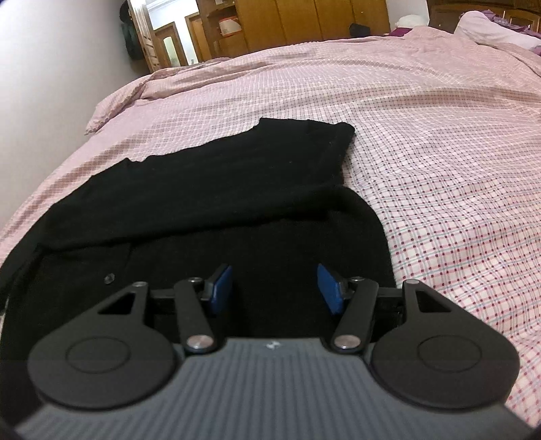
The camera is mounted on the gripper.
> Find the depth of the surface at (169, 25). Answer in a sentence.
Looking through the camera, the surface at (169, 25) is about 258.1 centimeters away.
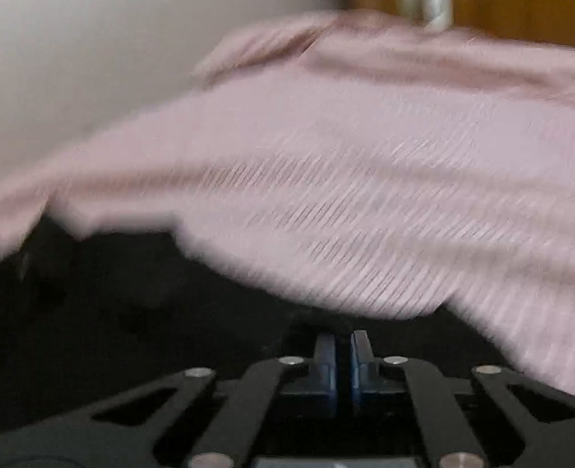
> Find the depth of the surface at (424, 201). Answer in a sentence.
Looking through the camera, the surface at (424, 201) is about 36.9 centimeters away.
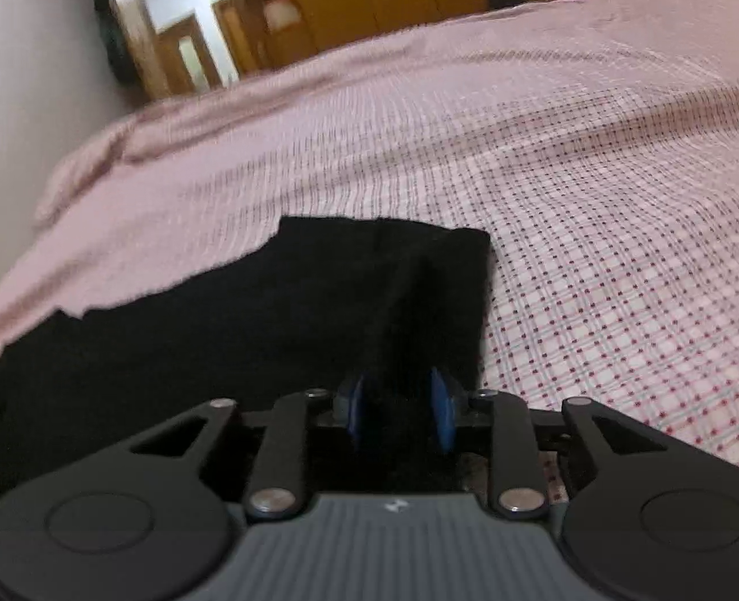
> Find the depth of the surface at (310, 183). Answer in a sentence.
Looking through the camera, the surface at (310, 183) is about 33.9 centimeters away.
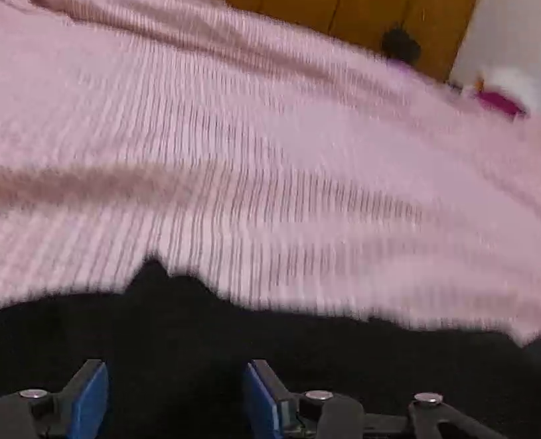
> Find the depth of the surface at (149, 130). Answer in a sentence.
Looking through the camera, the surface at (149, 130) is about 38.6 centimeters away.
